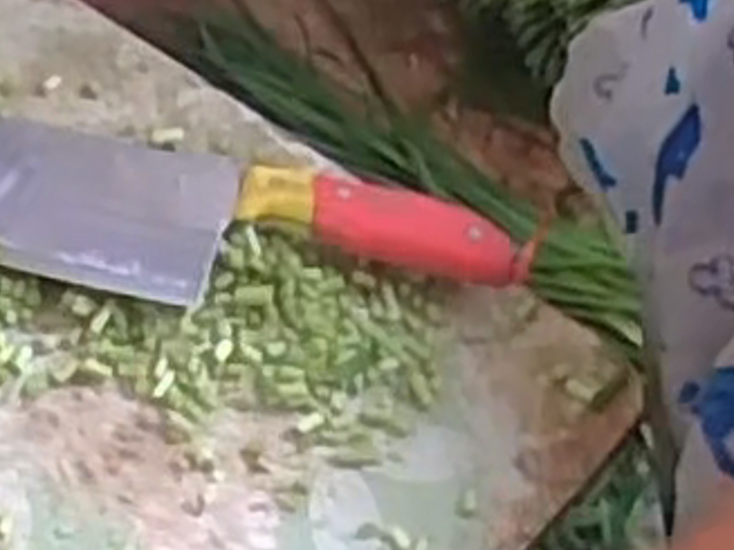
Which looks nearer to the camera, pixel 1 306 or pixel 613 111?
pixel 1 306

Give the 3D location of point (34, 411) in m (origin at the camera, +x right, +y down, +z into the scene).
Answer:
(-0.130, 0.054, 0.597)

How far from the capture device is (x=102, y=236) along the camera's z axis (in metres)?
0.637

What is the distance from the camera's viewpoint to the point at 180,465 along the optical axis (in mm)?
591

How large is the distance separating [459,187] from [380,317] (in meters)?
0.383

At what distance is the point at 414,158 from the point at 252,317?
1.379ft

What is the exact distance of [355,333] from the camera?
0.649m

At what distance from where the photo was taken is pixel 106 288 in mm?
627

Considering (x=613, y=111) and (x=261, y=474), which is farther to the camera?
(x=613, y=111)

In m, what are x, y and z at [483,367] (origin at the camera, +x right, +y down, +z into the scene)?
(0.048, 0.038, 0.656)

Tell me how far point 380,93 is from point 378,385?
1.989 feet

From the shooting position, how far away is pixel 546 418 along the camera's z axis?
0.647 metres

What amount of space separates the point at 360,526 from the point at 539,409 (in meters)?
0.102

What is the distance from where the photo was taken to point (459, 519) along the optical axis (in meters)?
0.602

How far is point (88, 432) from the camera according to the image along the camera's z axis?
59.6 centimetres

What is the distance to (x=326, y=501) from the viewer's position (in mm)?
595

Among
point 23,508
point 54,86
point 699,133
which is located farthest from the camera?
point 54,86

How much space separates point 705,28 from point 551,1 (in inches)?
21.80

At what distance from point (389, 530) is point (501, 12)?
2.504ft

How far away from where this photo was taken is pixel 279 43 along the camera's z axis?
119.9 centimetres

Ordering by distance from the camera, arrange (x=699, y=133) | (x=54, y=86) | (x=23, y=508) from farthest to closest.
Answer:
(x=54, y=86) > (x=699, y=133) > (x=23, y=508)

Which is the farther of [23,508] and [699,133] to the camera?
[699,133]

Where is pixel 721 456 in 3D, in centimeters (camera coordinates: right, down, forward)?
(12.7, 6.6, 58.3)
